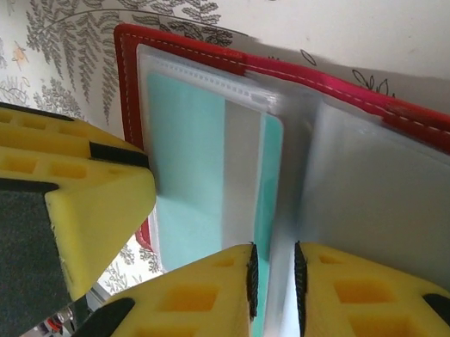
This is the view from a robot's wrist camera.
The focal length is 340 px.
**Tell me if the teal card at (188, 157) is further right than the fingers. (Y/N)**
N

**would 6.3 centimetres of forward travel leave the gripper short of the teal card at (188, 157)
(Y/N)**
N

